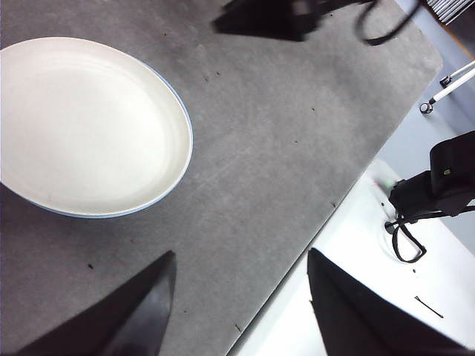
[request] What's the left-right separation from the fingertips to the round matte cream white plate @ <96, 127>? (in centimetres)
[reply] 15.4 cm to the left
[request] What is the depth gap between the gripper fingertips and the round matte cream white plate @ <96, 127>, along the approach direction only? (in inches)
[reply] 9.6 in
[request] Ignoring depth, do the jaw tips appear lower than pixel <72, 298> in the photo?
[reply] no
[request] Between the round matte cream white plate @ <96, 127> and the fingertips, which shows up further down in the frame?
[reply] the fingertips
